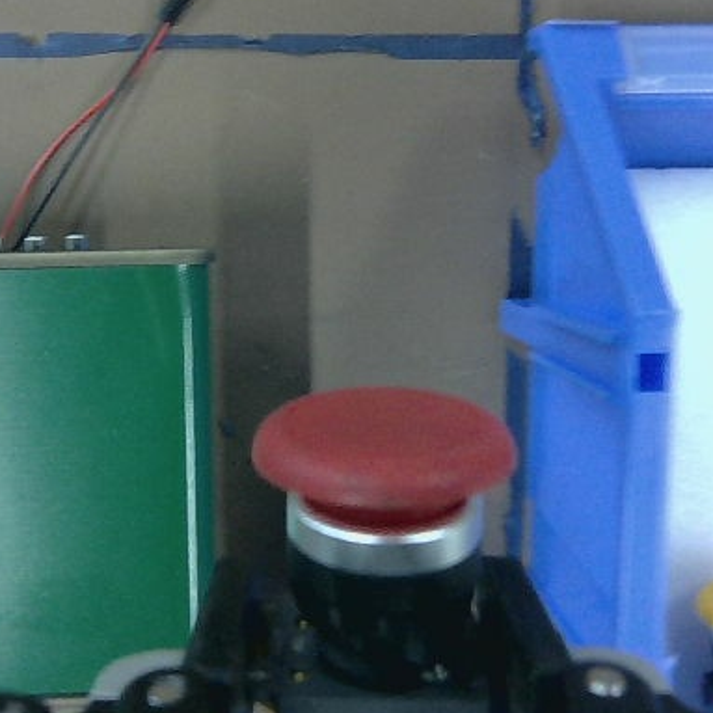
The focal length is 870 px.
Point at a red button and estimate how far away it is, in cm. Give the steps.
Pixel: (378, 457)
Edge pixels: (254, 457), (514, 457)
Size in the image = 514 - 254 = 260 px
Actual size ~ 4.4 cm
Distance = focal length * actual size / size in the image = 870 * 4.4 / 260 = 14.7 cm
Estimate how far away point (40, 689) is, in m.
0.303
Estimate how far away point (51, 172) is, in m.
0.357
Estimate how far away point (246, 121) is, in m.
0.358
